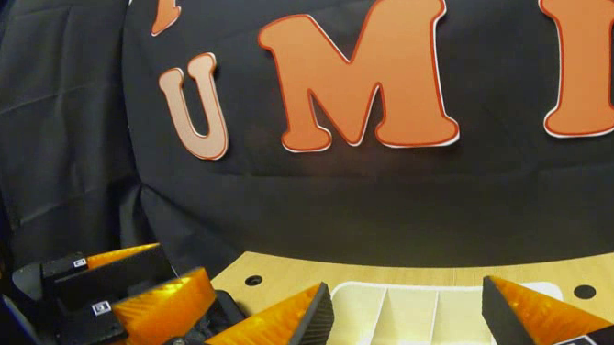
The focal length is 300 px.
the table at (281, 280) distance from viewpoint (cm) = 76.8
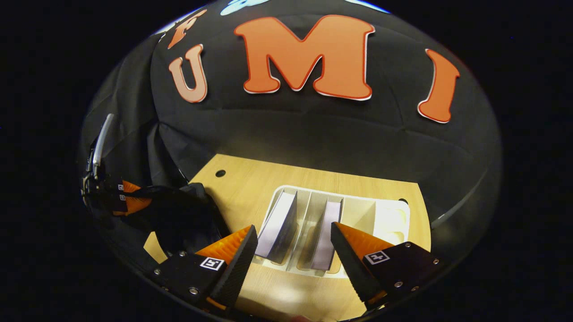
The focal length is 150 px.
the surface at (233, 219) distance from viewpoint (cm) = 45.2
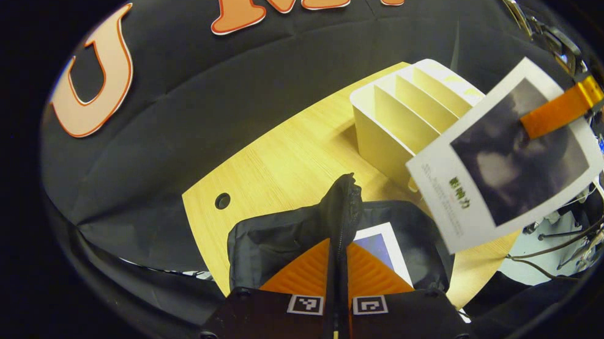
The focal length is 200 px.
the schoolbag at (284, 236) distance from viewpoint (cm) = 36.2
